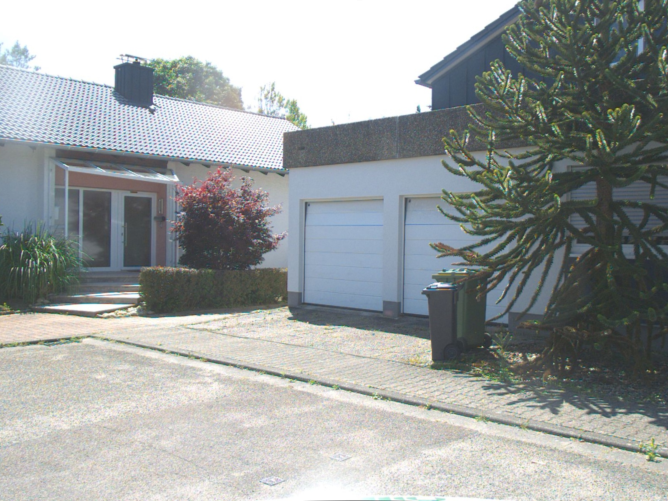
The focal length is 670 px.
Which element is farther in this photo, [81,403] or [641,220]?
[641,220]

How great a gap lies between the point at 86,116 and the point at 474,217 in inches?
540

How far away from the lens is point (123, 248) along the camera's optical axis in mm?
18502

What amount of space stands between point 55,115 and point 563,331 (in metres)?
15.4

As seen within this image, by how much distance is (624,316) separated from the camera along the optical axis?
24.2 ft

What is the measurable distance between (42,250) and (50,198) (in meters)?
1.95

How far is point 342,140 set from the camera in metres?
13.3

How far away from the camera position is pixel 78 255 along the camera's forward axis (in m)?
15.4

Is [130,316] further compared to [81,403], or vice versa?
[130,316]

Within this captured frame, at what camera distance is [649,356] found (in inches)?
309

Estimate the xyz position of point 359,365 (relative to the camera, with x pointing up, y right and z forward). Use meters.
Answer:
(-1.34, 0.31, 8.31)

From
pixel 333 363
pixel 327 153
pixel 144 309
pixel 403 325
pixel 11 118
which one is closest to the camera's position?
pixel 333 363

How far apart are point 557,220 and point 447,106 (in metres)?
5.91

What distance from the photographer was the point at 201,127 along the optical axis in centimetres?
2272

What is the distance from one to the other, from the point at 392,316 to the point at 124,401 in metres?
6.67

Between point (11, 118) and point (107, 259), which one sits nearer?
point (11, 118)

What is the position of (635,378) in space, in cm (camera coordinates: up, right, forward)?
(-135, 333, 736)

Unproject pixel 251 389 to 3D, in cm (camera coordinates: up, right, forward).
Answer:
(-141, -87, 718)

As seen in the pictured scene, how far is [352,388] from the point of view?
282 inches

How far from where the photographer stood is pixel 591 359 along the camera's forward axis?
8423 millimetres

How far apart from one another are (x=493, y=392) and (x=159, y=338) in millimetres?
5825

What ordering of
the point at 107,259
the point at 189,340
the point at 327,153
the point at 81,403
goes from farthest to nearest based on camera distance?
the point at 107,259 → the point at 327,153 → the point at 189,340 → the point at 81,403

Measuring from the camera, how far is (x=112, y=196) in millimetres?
18195
